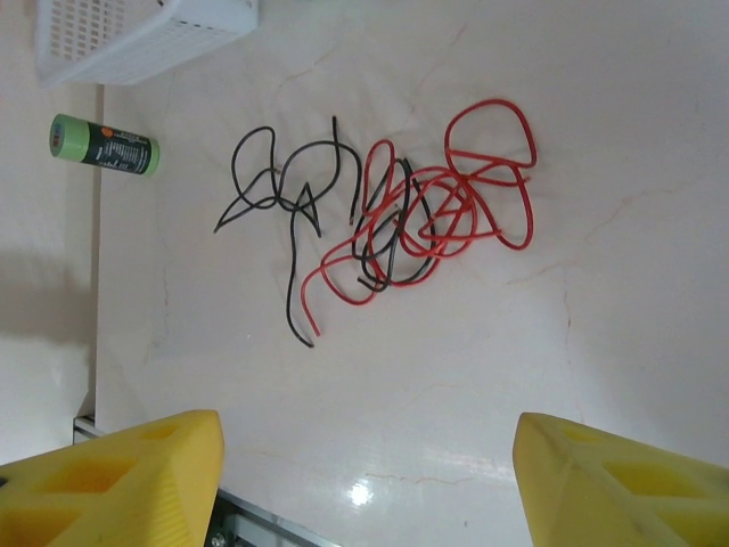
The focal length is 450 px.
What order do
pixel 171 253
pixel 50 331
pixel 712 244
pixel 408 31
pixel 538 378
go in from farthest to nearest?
pixel 50 331 > pixel 171 253 > pixel 408 31 > pixel 538 378 > pixel 712 244

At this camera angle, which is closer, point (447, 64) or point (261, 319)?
point (447, 64)

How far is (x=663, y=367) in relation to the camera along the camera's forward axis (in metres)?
0.234

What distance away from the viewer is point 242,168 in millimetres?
462

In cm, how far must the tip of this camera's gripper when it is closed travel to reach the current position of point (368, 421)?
27.1

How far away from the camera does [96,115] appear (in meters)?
0.722

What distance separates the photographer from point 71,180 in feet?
2.320

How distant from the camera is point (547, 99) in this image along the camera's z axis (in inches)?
10.86

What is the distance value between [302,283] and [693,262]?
0.932 ft

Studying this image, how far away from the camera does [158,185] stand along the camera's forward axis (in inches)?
22.29

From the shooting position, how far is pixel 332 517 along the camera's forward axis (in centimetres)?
37.3

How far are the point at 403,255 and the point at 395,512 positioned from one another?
0.193 metres

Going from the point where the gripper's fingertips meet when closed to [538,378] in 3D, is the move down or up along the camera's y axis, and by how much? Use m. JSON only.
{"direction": "down", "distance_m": 0.031}

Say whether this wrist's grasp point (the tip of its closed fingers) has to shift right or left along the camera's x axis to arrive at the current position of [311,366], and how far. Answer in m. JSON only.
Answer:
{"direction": "left", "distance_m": 0.046}

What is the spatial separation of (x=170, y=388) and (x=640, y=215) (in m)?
0.512

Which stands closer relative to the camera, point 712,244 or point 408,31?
point 712,244

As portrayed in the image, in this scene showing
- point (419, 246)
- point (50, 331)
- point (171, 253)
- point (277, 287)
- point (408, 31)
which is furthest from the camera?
point (50, 331)

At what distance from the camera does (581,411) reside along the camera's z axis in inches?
10.16

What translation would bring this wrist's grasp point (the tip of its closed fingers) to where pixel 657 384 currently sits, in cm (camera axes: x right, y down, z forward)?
(15.6, 2.5, 14.2)

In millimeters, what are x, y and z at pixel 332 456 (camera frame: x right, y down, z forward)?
(-25, 153, 374)

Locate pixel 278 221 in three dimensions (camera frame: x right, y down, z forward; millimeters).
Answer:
(-79, -49, 425)

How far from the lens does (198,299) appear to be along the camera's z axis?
50.2 cm

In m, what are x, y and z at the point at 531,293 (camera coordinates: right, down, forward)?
(0.105, 0.012, 0.278)

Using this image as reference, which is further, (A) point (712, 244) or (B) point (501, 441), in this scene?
(B) point (501, 441)

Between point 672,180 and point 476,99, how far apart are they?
131 millimetres

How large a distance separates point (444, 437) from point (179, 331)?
0.350m

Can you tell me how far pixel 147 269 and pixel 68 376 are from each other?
0.918 feet
